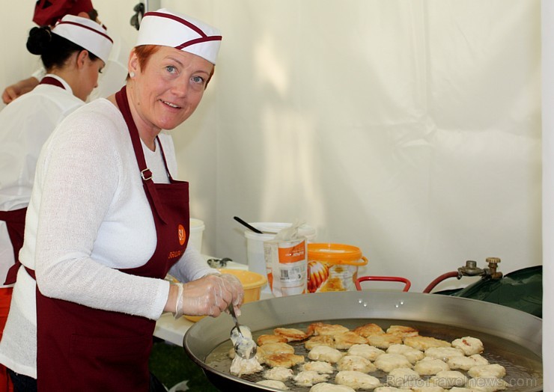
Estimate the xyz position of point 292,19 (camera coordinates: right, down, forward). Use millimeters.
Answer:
(84, -960, 3479)

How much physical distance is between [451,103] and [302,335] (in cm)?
124

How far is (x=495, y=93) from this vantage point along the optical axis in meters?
2.61

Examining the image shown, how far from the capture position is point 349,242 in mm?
3254

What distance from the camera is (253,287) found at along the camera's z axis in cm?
253

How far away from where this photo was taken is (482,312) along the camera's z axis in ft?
7.26

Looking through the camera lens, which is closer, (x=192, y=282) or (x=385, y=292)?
(x=192, y=282)

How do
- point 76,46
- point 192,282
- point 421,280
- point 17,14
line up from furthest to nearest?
point 17,14
point 76,46
point 421,280
point 192,282

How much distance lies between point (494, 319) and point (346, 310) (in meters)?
0.52

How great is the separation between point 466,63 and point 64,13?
7.58ft

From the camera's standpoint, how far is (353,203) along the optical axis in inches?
127

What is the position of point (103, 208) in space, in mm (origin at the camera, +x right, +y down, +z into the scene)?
(-443, 32, 1633)

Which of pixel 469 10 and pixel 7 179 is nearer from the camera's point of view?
pixel 469 10

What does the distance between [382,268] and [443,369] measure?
1.15 m

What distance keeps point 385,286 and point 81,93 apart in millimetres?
1938

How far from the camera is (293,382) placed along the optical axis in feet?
6.11

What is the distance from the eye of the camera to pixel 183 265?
85.6 inches

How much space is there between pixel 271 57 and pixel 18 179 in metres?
1.52

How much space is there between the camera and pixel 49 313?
1.80 metres

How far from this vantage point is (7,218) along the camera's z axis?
3.12m

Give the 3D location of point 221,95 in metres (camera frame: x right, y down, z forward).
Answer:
(-0.35, -0.64, 4.04)

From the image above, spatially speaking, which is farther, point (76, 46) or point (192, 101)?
point (76, 46)

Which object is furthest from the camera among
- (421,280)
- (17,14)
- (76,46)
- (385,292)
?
(17,14)
